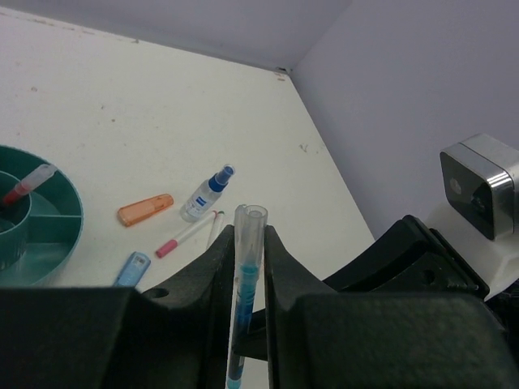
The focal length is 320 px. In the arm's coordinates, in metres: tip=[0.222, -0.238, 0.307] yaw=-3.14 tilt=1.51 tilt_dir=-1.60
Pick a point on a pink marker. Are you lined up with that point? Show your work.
Pink marker: pixel (208, 218)
Where the gripper would land if it went straight down: (247, 249)
Offset right in the picture ≈ 0.094 m (as if seen from straight overhead; perspective puts the point's pixel left of the landing spot)
Offset up in the picture ≈ 0.212 m
Picture right, in the arm's axes = (cos(yaw), sin(yaw)) = (cos(-3.14), sin(-3.14)) = (-1.000, -0.002)
Picture up, in the arm's axes = (-sin(yaw), cos(yaw)) = (0.002, -1.000)
Move = offset right × picture right + offset up × picture up = 0.094 × (-1.000, -0.002) + 0.212 × (0.002, -1.000) = (-0.094, -0.212) m
New position = tip + move = (0.222, -0.238) + (-0.094, -0.212) = (0.128, -0.450) m
Length of the move = √((-0.094)² + (-0.212)²) = 0.232 m
Lined up (within 0.02 m)? 0.232 ≥ 0.02, so no
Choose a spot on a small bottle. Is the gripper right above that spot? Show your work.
Small bottle: pixel (212, 188)
Where the gripper would land if it went straight down: (247, 249)
Offset right in the picture ≈ 0.059 m (as if seen from straight overhead; perspective puts the point's pixel left of the landing spot)
Offset up in the picture ≈ 0.200 m
Picture right, in the arm's axes = (cos(yaw), sin(yaw)) = (cos(-3.14), sin(-3.14)) = (-1.000, -0.002)
Picture up, in the arm's axes = (-sin(yaw), cos(yaw)) = (0.002, -1.000)
Move = offset right × picture right + offset up × picture up = 0.059 × (-1.000, -0.002) + 0.200 × (0.002, -1.000) = (-0.059, -0.200) m
New position = tip + move = (0.222, -0.238) + (-0.059, -0.200) = (0.163, -0.438) m
Length of the move = √((-0.059)² + (-0.200)²) = 0.209 m
Lined up (within 0.02 m)? 0.209 ≥ 0.02, so no
